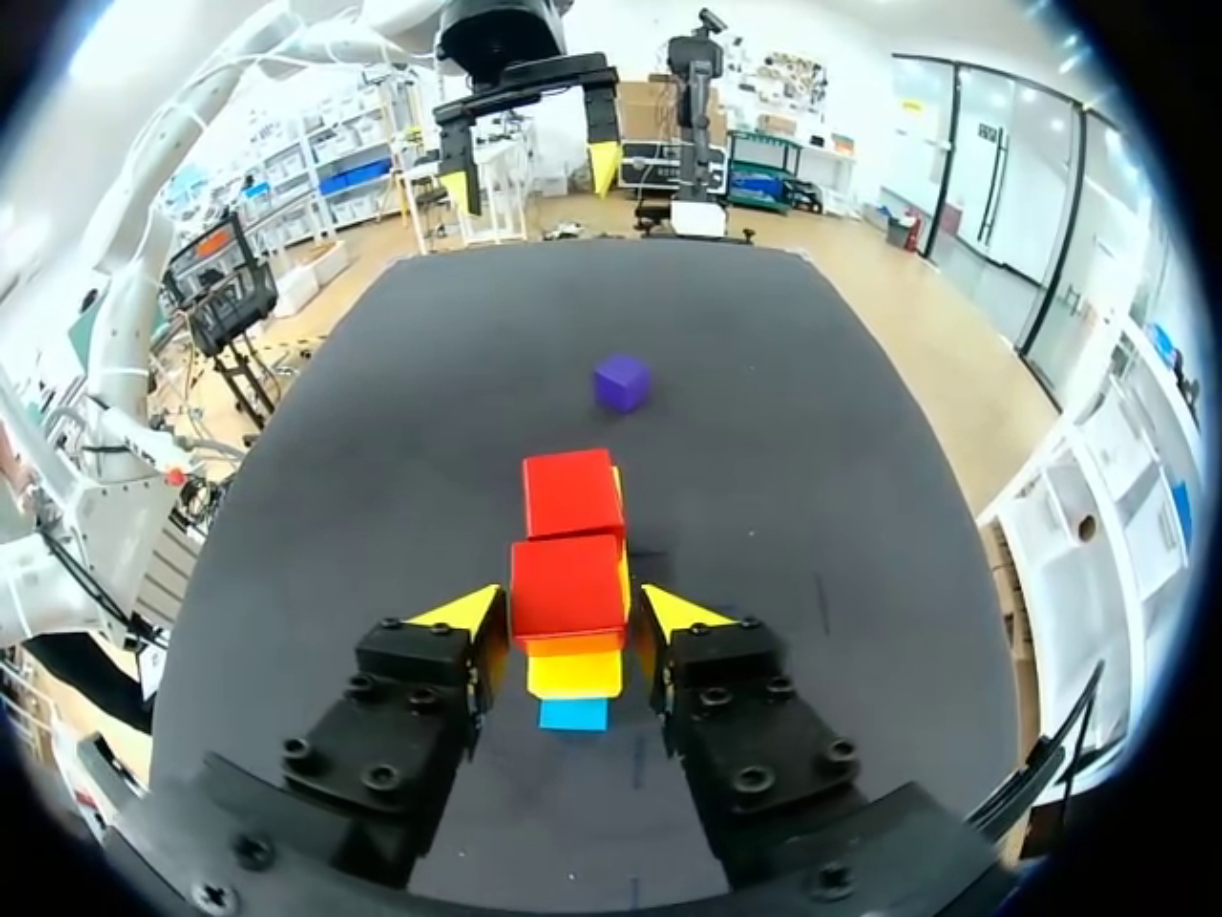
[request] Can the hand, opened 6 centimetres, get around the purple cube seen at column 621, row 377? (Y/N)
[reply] Y
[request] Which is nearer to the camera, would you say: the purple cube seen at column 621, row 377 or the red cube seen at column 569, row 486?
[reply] Of the two, the purple cube seen at column 621, row 377 and the red cube seen at column 569, row 486, the one nearest the camera is the red cube.
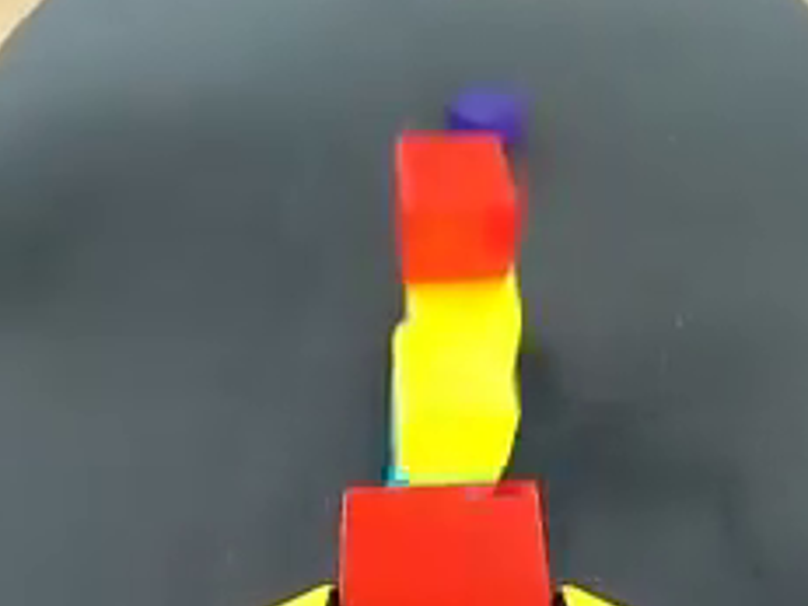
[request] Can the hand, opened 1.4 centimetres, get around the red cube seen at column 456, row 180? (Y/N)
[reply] N
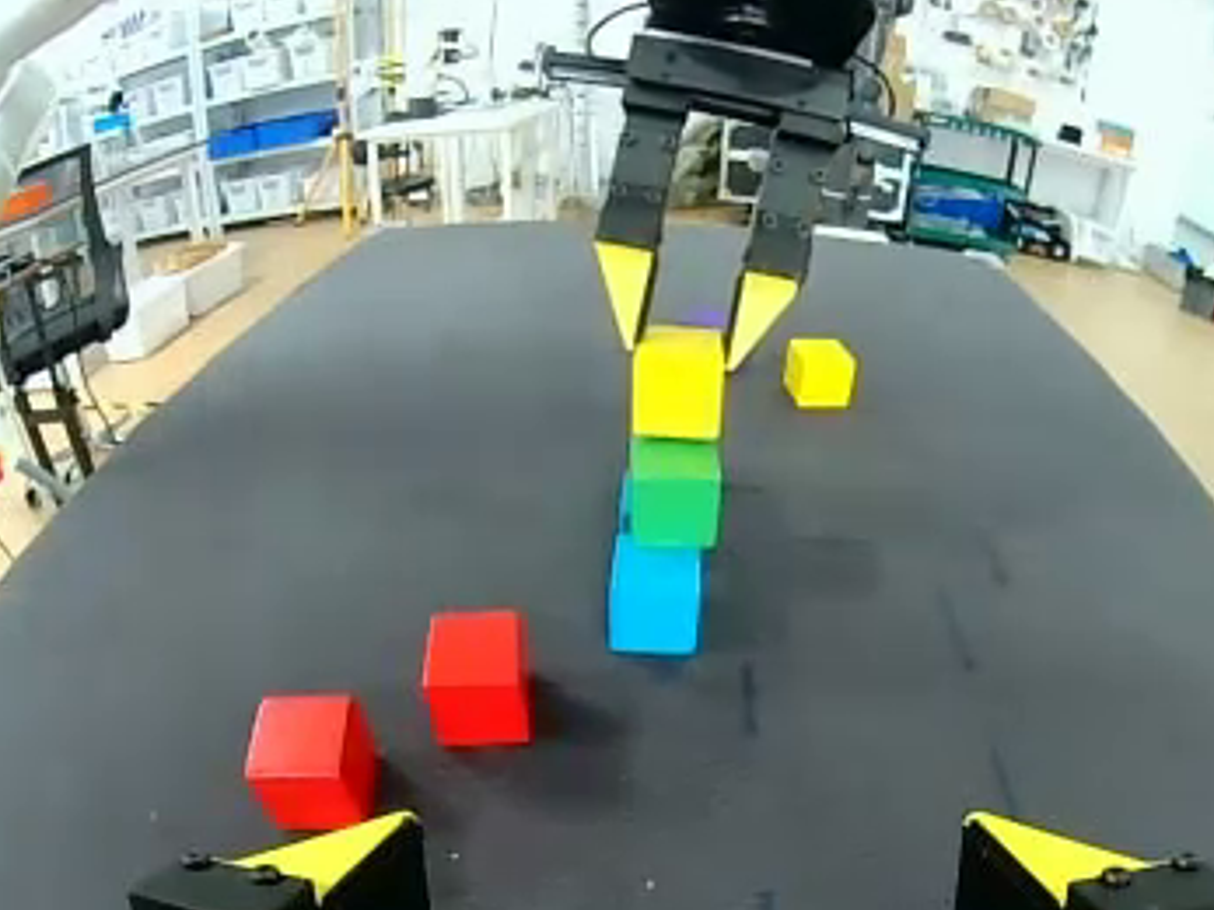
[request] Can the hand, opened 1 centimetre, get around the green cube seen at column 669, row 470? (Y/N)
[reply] N
